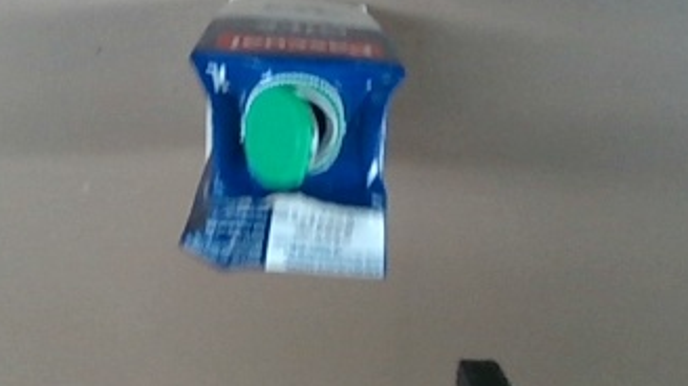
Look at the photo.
Operator: Looking at the picture, what's the actual width of the green cap?
Robot: 2.3 centimeters
Operator: Measure longest side of the green cap.
Robot: 3.2 centimeters
